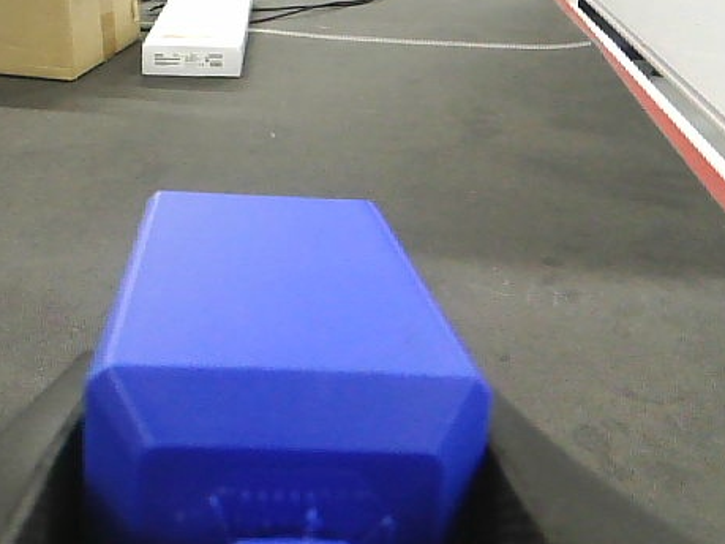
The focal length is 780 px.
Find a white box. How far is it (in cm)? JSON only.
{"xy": [196, 38], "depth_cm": 110.5}
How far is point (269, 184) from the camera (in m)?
0.78
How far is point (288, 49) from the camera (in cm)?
123.7
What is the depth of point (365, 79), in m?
1.11
